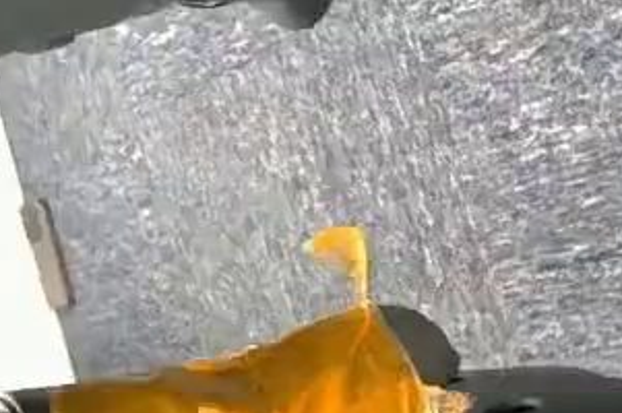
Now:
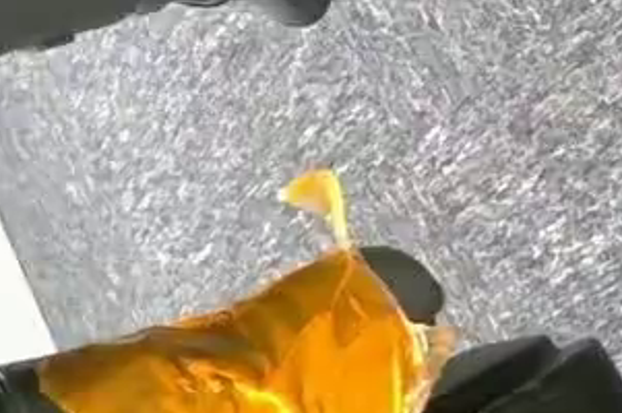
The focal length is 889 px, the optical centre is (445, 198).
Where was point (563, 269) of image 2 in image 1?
[536, 148]
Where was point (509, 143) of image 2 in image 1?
[514, 7]
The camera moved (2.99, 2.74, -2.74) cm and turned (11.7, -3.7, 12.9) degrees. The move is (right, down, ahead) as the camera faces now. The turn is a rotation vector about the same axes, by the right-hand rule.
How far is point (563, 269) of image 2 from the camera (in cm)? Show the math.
Match in image 1: (536, 148)
Lens distortion: small
With the camera's turn undone = (536, 148) rotated by (-11.7, 3.7, -12.9) degrees = (602, 303)
Parallax in x = 602 − 563 = 39 px
Pixels from centre = 602 − 445 = 157 px
Depth = (focal length × move right − pixels from centre × move ahead) ÷ parallax = (889 × 2.99 − 157 × (-2.74)) ÷ 39 = (2658.11 − (-430.18)) ÷ 39 = 3088.29 ÷ 39 = 79.2 cm
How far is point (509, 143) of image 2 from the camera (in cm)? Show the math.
Match in image 1: (514, 7)
Lens distortion: small
With the camera's turn undone = (514, 7) rotated by (-11.7, 3.7, -12.9) degrees = (546, 173)
Parallax in x = 546 − 509 = 37 px
Pixels from centre = 546 − 445 = 101 px
Depth = (focal length × move right − pixels from centre × move ahead) ÷ parallax = (889 × 2.99 − 101 × (-2.74)) ÷ 37 = (2658.11 − (-276.74)) ÷ 37 = 2934.85 ÷ 37 = 79.3 cm
